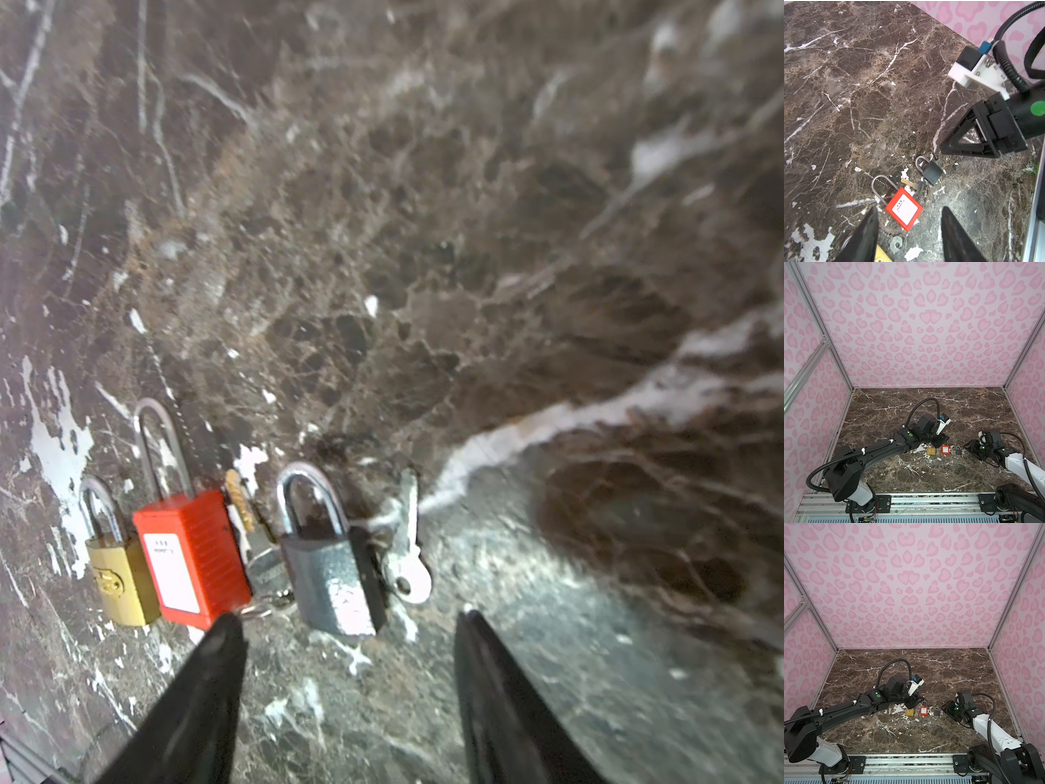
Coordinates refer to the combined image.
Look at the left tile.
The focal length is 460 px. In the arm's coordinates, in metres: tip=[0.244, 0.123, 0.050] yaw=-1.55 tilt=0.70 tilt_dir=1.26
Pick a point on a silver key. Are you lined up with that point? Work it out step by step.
Silver key: at (408, 540)
Going straight down, the gripper lands at: (435, 540)
Offset right in the picture ≈ -0.008 m
Offset up in the picture ≈ -0.003 m
Picture right, in the arm's axes = (cos(yaw), sin(yaw)) = (cos(-1.55), sin(-1.55)) = (0.021, -1.000)
Picture up, in the arm's axes = (-sin(yaw), cos(yaw)) = (1.000, 0.021)
Move = offset right × picture right + offset up × picture up = -0.008 × (0.021, -1.000) + (-0.003) × (1.000, 0.021) = (-0.003, 0.008) m
Goal = tip + move = (0.244, 0.123) + (-0.003, 0.008) = (0.241, 0.131) m
Distance to move = √((-0.003)² + 0.008²) = 0.009 m
Lined up (within 0.02 m)? 0.009 < 0.02, so yes
